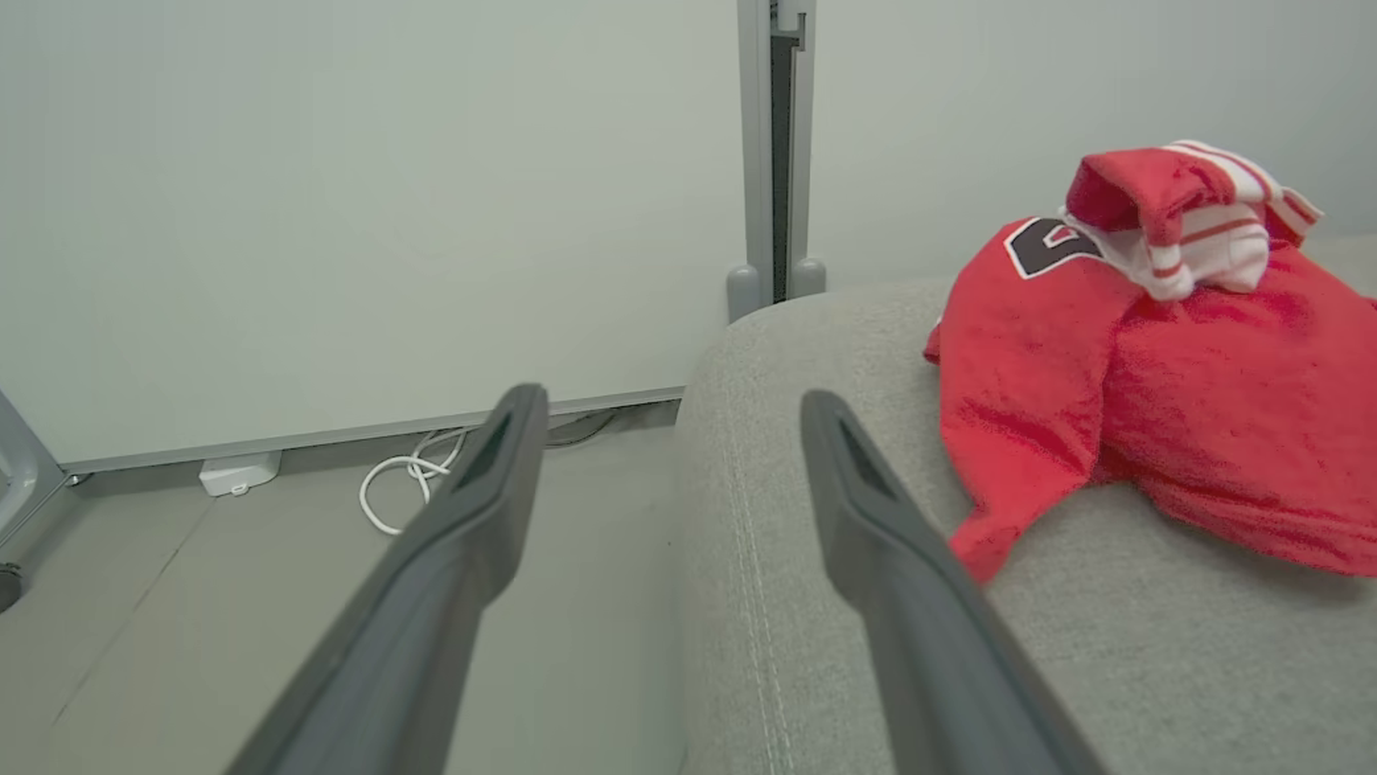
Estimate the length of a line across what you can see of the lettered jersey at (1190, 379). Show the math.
True size ≈ 14.6 cm
Edge pixels: (1189, 143), (1192, 522)
Apparent size = √((1192 - 1189)² + (522 - 143)²) = 379 px
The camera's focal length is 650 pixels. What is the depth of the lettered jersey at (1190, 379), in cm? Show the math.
Depth = focal length × true size / apparent size = 650 × 14.6 / 379 = 25.0 cm
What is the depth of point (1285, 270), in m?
0.254
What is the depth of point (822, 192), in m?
0.714
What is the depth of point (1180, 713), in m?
0.191
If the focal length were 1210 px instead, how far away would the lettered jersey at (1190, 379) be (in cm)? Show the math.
Depth = focal length × true size / apparent size = 1210 × 14.6 / 379 = 46.6 cm
